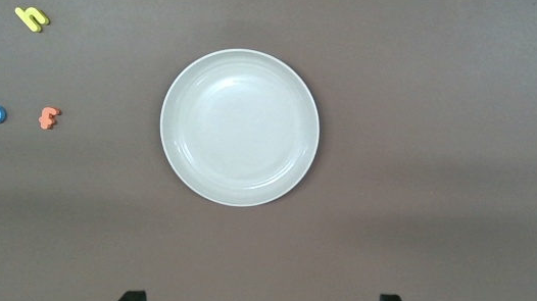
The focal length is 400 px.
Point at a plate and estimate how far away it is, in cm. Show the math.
Position in the image: (241, 118)
Edges: (160, 127), (319, 127)
Size in pixels = 319 - 160 = 159 px
Actual size ~ 19.9 cm
Distance = focal length * actual size / size in pixels = 400 * 19.9 / 159 = 50.1 cm
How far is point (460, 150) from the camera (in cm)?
51.8
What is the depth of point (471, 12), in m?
0.482
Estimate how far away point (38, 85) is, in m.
0.510
